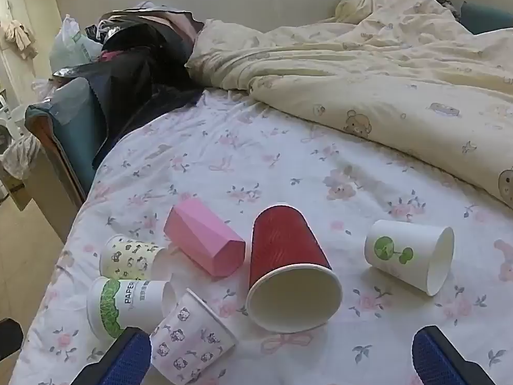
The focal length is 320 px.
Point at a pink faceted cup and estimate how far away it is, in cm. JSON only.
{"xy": [203, 238], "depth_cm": 34.9}
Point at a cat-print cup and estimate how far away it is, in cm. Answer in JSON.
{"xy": [190, 339], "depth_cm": 25.0}
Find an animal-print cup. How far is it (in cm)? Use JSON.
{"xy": [130, 256], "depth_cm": 33.2}
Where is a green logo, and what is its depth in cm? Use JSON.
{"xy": [410, 256], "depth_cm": 28.4}
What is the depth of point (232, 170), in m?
0.539
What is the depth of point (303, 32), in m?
1.102
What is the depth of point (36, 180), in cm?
75.4
